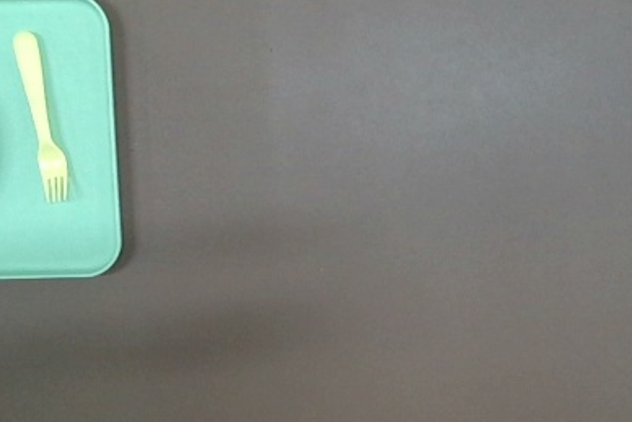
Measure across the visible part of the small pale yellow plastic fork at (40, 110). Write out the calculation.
Physical size ≈ 15.9 cm
Endpoints: (24, 32), (60, 201)
Apparent size = sqrt((60 - 24)^2 + (201 - 32)^2) = 173 px
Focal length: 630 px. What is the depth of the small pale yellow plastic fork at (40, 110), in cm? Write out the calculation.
Distance from the camera = focal length * physical size / apparent size = 630 * 15.9 / 173 = 57.9 cm
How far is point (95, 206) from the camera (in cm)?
60.0
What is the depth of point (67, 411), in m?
0.625
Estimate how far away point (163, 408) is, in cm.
62.8
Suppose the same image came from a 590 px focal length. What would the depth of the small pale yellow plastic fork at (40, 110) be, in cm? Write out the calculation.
Distance from the camera = focal length * physical size / apparent size = 590 * 15.9 / 173 = 54.2 cm
